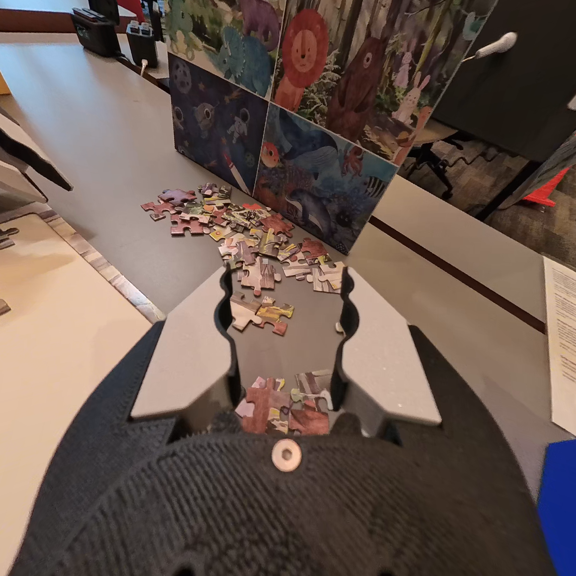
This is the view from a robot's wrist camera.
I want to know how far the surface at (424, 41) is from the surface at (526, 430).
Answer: About 32.5 cm.
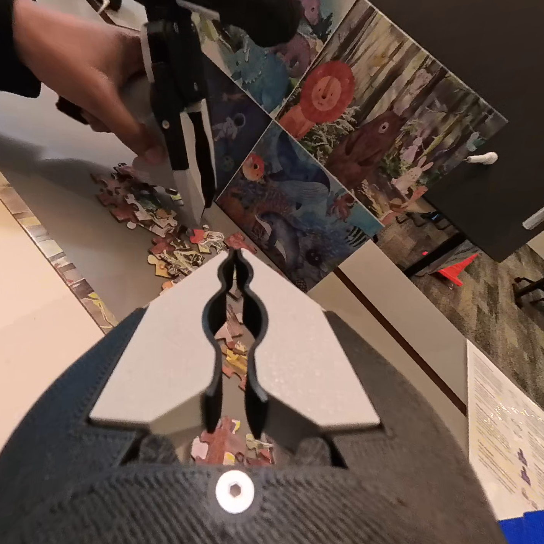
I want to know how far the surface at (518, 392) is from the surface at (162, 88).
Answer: About 63.5 cm.
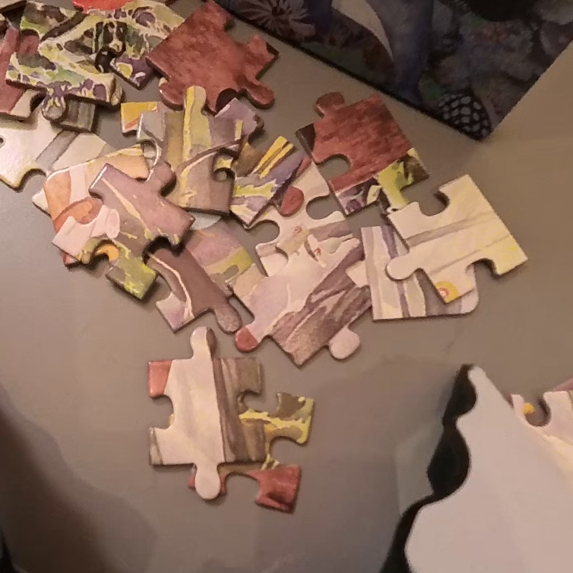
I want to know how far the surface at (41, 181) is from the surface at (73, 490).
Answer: About 10.0 cm.
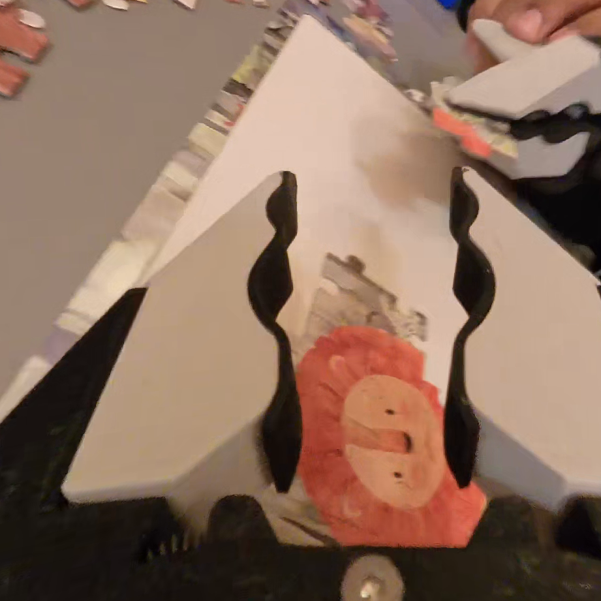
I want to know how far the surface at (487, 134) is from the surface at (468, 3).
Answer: About 22.9 cm.
